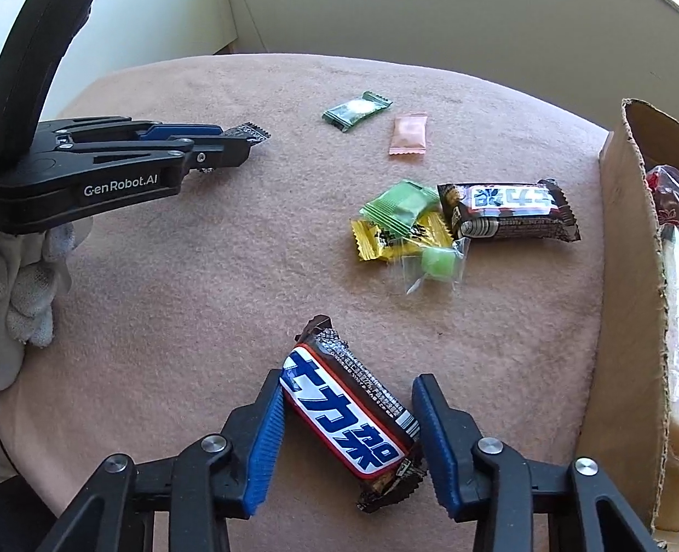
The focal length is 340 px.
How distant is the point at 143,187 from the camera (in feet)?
0.373

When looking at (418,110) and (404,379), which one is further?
(418,110)

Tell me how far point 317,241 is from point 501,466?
0.131 m

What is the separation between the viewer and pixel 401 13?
498 millimetres

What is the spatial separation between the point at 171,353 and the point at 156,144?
0.097 meters

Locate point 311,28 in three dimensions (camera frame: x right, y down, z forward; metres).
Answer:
(-0.062, -0.526, 0.576)

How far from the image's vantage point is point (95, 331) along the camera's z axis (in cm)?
14.8

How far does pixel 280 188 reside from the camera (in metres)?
0.189

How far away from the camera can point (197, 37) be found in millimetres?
553

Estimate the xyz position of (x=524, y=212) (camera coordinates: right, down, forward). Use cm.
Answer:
(8.9, -3.2, 14.4)

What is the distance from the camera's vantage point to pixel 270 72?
268mm

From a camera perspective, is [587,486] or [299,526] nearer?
[587,486]

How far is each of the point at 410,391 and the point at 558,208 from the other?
0.397 feet

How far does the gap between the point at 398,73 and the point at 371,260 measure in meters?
0.195

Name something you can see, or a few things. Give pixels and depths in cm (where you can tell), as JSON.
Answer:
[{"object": "cardboard box", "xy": [631, 299], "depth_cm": 9.8}, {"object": "light green sweet", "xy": [401, 206], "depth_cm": 16.0}, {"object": "clear-wrapped green candy", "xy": [436, 266]}, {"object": "yellow sweet", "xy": [390, 236], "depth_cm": 15.4}, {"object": "chocolate bar", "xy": [351, 423], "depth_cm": 10.2}]

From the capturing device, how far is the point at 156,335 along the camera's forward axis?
0.480ft

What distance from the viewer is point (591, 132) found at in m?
0.207

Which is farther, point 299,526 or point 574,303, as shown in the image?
point 574,303
